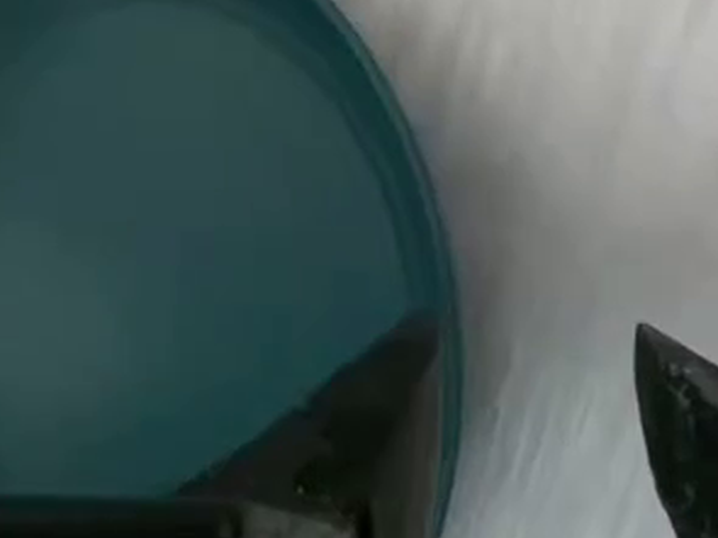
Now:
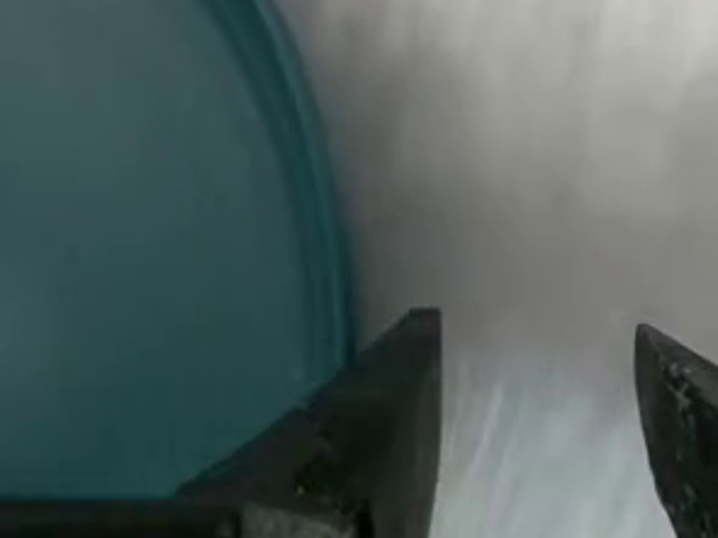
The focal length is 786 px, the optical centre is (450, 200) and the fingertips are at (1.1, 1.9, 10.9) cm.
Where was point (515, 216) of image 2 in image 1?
[567, 243]
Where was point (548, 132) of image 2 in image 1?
[596, 168]
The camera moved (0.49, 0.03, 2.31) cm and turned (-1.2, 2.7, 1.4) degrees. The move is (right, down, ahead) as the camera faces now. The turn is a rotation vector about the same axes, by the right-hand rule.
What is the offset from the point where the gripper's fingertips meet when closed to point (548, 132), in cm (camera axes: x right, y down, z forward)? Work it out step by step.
In image 1: (596, 168)
Lens distortion: small, but the point shifts too little to triangulate reliably
Estimated depth ≈ 11.9 cm
Right of the camera = (x - centre x) × depth / focal length = (548 - 450) × 11.9 / 786 = 1.5 cm
Down from the camera = (y - centre y) × depth / focal length = (132 - 200) × 11.9 / 786 = -1.0 cm
Offset = (right, down, depth) - fingertips = (1.5, -1.0, 11.9) - (1.1, 1.9, 10.9) = (0.4, -2.9, 1.0) cm
Between the fingers? no
